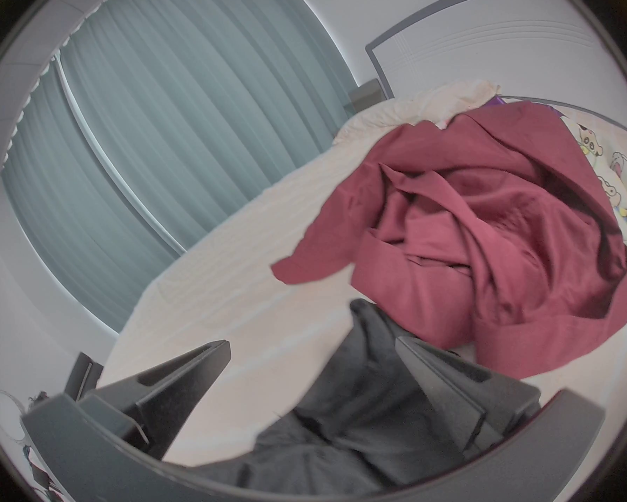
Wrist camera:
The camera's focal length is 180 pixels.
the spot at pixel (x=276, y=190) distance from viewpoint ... 76.9 cm.
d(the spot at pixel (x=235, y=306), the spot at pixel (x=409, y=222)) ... 27.5 cm.
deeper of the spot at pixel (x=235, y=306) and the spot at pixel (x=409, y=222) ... The spot at pixel (x=235, y=306).
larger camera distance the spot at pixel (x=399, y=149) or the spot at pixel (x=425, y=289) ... The spot at pixel (x=399, y=149).
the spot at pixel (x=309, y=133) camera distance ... 115.3 cm.
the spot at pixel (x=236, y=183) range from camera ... 114.6 cm.
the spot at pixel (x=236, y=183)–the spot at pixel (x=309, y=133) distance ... 62.2 cm.
